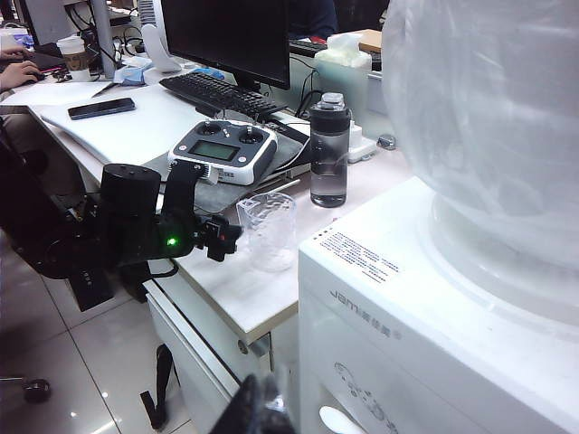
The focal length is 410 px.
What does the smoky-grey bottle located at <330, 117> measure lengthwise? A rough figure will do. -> It's 21 centimeters long.
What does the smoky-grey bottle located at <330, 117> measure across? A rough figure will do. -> Best guess: 6 centimeters.
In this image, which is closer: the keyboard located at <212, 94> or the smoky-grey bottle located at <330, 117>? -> The smoky-grey bottle, by the look of it.
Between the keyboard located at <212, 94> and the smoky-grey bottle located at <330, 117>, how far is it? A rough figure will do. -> Best guess: 53 centimeters.
